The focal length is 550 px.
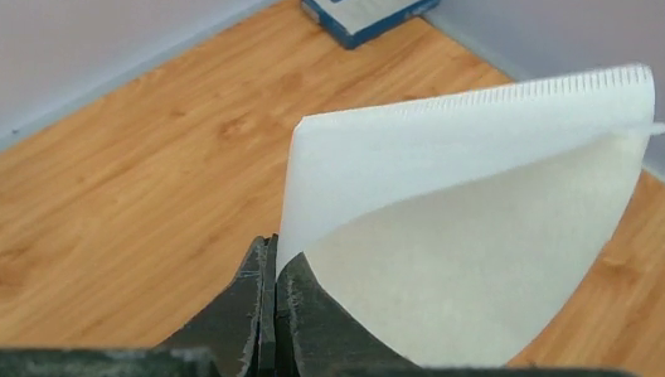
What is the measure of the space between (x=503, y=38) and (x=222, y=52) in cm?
42.5

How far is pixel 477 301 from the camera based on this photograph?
15.6 centimetres

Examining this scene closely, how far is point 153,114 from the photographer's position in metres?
0.68

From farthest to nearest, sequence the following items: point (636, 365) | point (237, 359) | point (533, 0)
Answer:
point (533, 0)
point (636, 365)
point (237, 359)

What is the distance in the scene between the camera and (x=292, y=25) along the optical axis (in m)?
0.81

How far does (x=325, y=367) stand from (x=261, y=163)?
601 millimetres

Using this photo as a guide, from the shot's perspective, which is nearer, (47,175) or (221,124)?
(47,175)

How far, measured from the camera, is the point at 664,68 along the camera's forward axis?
71.9cm

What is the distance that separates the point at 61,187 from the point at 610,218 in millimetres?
601

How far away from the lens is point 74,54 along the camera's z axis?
64.5cm

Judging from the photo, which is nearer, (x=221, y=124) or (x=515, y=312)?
(x=515, y=312)

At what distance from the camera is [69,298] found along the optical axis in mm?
537

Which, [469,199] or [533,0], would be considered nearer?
[469,199]

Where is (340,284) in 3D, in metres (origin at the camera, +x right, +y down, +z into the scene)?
(0.002, 0.026, 0.150)

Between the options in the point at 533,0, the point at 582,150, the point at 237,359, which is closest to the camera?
the point at 237,359

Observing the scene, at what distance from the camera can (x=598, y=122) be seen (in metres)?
0.14

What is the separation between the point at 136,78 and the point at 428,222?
0.65 meters

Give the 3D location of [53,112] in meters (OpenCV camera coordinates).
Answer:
(-0.357, -0.097, 0.665)

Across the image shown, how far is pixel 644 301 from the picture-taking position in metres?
0.63

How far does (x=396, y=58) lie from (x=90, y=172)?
0.45 m

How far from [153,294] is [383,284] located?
45.4 centimetres

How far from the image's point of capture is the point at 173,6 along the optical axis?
0.72 meters

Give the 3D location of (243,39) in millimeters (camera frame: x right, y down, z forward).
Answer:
(-130, -216, 780)
